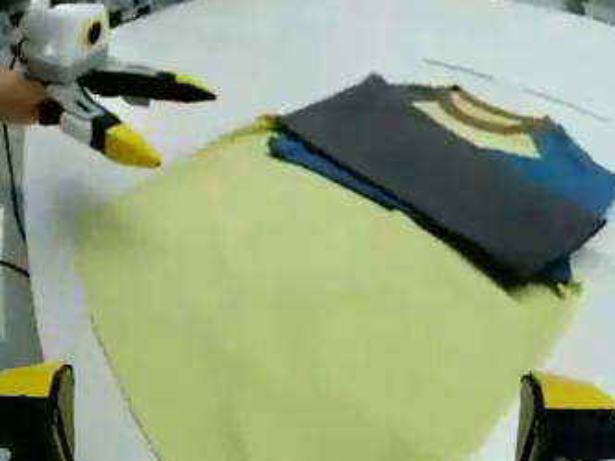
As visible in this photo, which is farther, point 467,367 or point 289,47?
point 289,47

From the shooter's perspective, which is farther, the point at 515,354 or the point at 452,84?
the point at 452,84

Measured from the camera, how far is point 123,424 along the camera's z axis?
0.608 ft

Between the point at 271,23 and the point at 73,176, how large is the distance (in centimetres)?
65.0

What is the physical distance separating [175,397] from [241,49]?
0.677 meters

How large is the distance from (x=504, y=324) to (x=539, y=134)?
227 millimetres

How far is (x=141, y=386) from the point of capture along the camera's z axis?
8.03 inches

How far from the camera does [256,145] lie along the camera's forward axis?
39.0 centimetres

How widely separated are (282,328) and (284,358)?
2.0cm

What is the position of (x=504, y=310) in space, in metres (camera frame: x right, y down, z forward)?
(0.114, 0.048, 0.206)

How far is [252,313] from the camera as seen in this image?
0.772ft

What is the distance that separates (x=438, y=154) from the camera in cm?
32.6

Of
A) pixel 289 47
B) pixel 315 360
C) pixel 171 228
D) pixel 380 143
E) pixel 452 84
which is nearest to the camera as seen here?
pixel 315 360

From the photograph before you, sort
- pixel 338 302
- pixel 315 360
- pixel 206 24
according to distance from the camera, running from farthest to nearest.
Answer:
pixel 206 24 > pixel 338 302 > pixel 315 360

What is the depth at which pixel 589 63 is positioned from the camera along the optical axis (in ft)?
1.532

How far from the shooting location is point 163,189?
0.353m

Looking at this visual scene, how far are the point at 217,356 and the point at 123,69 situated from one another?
0.926 feet

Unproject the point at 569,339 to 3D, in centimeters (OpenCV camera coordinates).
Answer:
(14.8, 6.5, 18.2)

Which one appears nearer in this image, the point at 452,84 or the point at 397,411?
the point at 397,411

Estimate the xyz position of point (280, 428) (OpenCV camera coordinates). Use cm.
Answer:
(-1.2, 9.9, 17.8)

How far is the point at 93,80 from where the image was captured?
31.2cm

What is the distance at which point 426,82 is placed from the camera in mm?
465

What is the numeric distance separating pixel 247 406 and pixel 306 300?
0.074m
